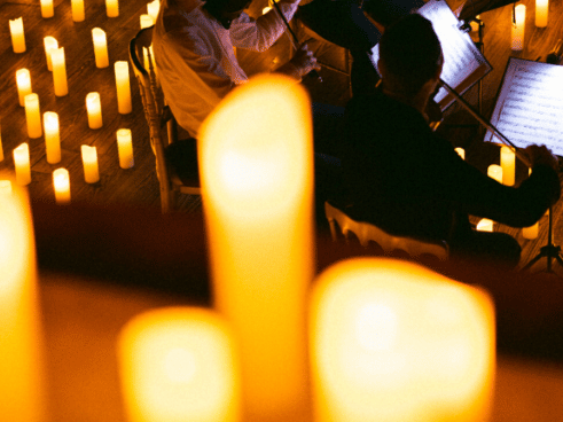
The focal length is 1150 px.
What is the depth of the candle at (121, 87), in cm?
432.8
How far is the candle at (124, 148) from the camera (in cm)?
407.0
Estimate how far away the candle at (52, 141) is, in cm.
409.8
